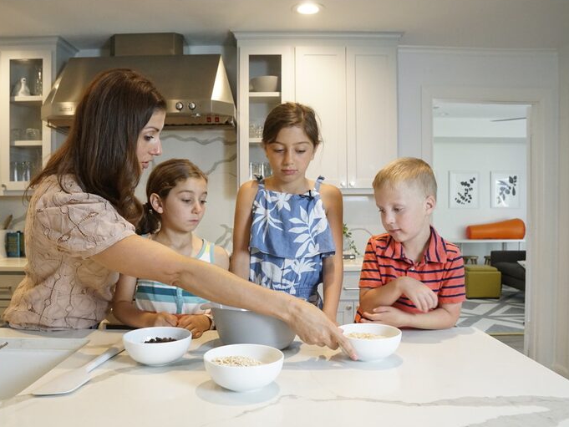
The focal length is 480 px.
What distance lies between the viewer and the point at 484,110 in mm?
6954

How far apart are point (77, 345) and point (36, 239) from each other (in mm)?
279

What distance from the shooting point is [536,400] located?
2.72 feet

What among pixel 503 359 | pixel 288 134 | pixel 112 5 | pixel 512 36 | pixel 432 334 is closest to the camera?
pixel 503 359

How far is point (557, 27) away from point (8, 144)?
3.65 m

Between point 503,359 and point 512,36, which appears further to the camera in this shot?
point 512,36

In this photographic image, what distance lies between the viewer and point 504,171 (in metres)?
8.38

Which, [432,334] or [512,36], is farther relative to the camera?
[512,36]

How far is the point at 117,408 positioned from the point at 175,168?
988mm

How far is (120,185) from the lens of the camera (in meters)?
1.13

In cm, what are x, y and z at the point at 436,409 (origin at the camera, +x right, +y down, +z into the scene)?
(24, 31, 77)

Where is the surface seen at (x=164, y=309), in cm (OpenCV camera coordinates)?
(-38, 31, 152)

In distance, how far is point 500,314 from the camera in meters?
5.55

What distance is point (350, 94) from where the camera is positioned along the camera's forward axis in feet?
10.4

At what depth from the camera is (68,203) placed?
1029 millimetres

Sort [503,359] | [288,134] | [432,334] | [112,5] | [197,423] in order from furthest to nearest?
[112,5] > [288,134] > [432,334] > [503,359] > [197,423]

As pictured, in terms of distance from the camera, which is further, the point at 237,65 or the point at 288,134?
the point at 237,65

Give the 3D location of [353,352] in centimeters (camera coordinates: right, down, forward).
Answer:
(14, 28, 98)

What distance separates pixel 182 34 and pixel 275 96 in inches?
29.7

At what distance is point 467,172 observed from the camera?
829 centimetres

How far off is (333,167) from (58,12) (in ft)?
6.24

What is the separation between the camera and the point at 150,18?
9.58 ft

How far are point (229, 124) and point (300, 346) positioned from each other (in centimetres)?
227
